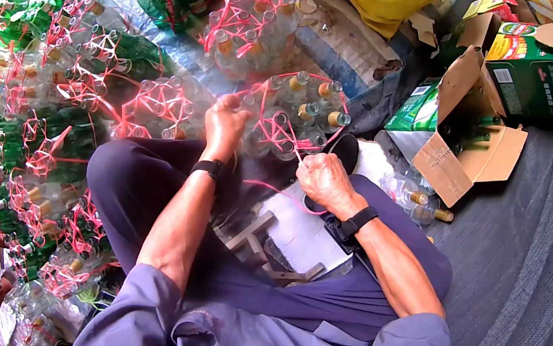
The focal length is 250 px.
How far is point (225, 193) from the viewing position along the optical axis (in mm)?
741

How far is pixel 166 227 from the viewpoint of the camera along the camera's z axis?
32.2cm

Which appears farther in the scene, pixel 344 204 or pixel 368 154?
pixel 368 154

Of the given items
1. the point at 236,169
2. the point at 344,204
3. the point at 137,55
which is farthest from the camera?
the point at 236,169

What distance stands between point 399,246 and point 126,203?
1.288 ft

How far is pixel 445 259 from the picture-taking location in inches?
13.51

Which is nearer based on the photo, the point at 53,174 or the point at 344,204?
the point at 344,204

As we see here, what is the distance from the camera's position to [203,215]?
1.227 feet

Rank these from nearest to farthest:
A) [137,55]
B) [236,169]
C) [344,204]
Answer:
[344,204] < [137,55] < [236,169]

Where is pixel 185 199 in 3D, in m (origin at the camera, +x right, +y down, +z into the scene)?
(-0.137, 0.041, 0.357)

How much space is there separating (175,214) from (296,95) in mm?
410

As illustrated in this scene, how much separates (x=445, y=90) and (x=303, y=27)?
487mm

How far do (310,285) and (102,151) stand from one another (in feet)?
1.392

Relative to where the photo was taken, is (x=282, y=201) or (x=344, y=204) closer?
(x=344, y=204)

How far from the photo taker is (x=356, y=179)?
70.8cm

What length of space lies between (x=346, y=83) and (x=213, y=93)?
0.426 m

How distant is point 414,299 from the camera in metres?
0.271

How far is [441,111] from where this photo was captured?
1.485 feet

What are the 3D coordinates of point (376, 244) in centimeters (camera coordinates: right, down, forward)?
(14.8, 10.3, 33.4)

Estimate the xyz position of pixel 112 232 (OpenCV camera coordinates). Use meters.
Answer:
(-0.243, 0.089, 0.304)

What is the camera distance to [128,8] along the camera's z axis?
25.02 inches

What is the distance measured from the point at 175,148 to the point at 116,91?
28.7 cm

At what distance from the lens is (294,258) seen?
0.791 metres
